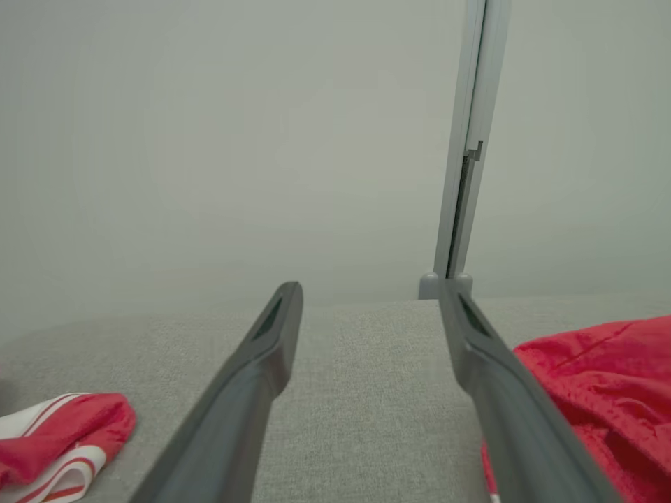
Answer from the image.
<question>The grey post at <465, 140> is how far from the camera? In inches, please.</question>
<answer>23.7</answer>
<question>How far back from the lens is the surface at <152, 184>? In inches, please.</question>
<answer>25.0</answer>
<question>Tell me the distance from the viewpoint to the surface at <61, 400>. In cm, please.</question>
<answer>22.9</answer>
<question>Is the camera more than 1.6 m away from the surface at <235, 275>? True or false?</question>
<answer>false</answer>
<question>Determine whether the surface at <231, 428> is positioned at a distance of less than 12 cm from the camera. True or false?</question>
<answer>true</answer>
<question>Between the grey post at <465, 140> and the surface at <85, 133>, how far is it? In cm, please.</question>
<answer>63.8</answer>
